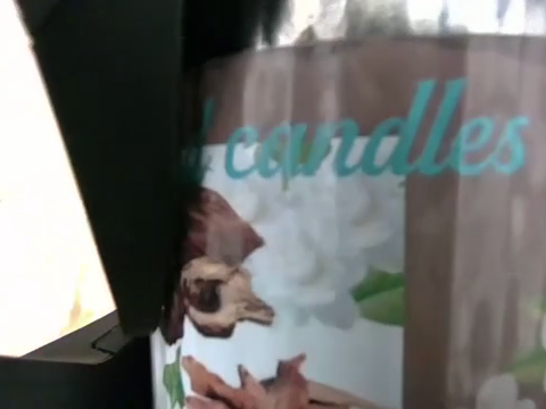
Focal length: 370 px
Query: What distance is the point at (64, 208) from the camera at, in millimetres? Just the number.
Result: 269
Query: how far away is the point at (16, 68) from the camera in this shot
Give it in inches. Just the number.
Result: 12
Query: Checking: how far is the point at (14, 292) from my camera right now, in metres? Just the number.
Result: 0.23
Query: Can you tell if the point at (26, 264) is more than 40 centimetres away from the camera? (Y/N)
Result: N
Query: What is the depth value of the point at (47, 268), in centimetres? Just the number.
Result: 24
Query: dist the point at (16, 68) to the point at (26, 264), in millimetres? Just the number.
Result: 169
